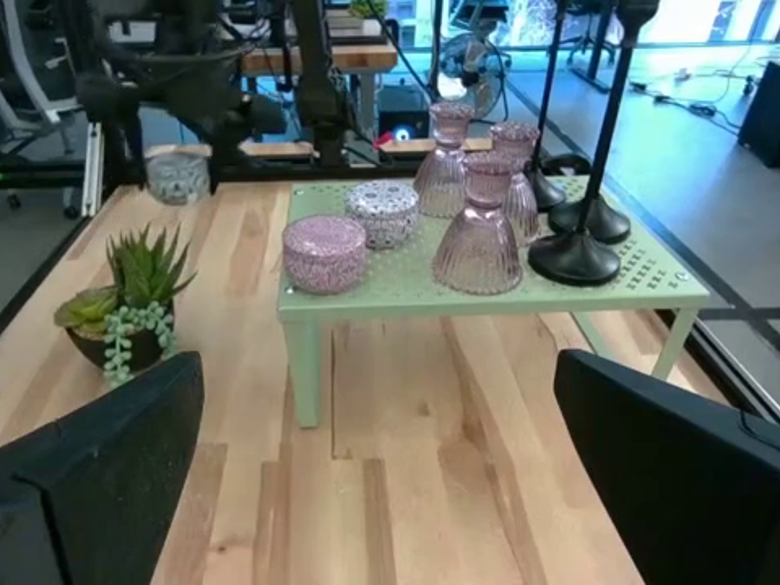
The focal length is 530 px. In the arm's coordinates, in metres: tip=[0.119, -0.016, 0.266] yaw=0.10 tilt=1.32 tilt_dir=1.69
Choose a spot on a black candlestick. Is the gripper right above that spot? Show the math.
Black candlestick: pixel (571, 259)
Spot straight below the gripper: below the picture
Gap right in the picture ≈ 0.154 m
Gap up in the picture ≈ 0.265 m
Picture right, in the arm's axes = (cos(yaw), sin(yaw)) = (cos(0.10), sin(0.10)) = (0.995, 0.100)
Picture up, in the arm's axes = (-sin(yaw), cos(yaw)) = (-0.100, 0.995)
Move = gap right · picture right + gap up · picture up = 0.154 · (0.995, 0.100) + 0.265 · (-0.100, 0.995) = (0.127, 0.279) m
Goal = tip + move = (0.119, -0.016) + (0.127, 0.279) = (0.246, 0.263) m
Length of the move = √(0.127² + 0.279²) = 0.307 m
Lined up (within 0.02 m)? 0.307 ≥ 0.02, so no
